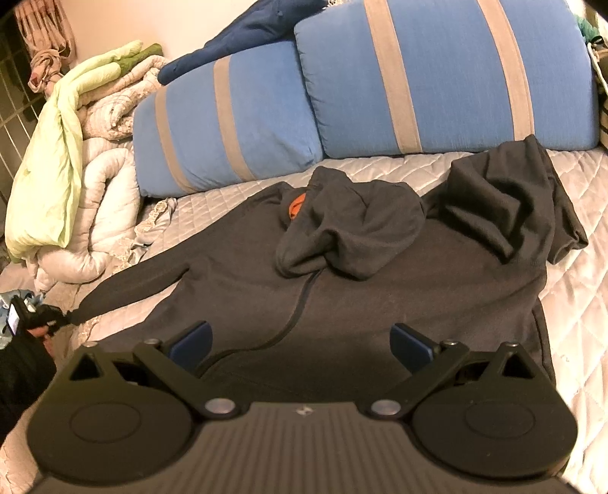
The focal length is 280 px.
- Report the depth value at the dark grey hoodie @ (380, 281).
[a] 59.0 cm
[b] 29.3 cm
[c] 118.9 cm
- b
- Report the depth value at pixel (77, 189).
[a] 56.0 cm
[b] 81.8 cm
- a
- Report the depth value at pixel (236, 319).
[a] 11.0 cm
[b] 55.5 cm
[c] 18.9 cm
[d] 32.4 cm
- d
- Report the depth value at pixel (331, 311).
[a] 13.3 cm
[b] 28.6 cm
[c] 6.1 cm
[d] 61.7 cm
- b
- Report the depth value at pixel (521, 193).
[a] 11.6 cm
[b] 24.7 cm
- b
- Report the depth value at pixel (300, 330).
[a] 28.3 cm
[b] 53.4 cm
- a
